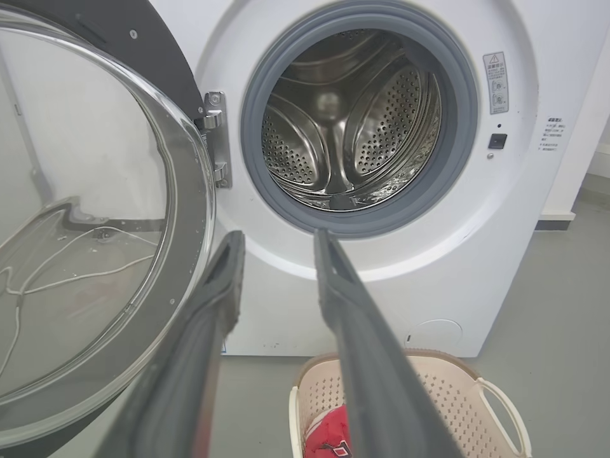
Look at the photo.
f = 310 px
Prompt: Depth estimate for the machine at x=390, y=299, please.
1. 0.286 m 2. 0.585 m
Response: 2

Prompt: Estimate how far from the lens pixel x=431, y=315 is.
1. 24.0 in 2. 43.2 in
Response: 1

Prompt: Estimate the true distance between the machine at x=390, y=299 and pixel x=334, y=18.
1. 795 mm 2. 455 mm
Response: 2

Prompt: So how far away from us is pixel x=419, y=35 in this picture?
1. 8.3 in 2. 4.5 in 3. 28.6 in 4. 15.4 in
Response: 4

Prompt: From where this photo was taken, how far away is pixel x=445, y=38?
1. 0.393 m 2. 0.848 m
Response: 1

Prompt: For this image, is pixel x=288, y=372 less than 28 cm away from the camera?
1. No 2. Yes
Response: 1

